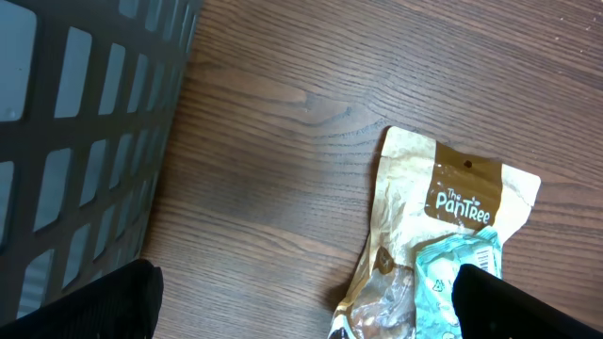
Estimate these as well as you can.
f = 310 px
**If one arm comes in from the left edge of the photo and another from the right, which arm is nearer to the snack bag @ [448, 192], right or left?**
right

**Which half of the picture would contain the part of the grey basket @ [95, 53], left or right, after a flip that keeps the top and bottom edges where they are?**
right

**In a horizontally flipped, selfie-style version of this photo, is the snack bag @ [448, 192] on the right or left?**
left

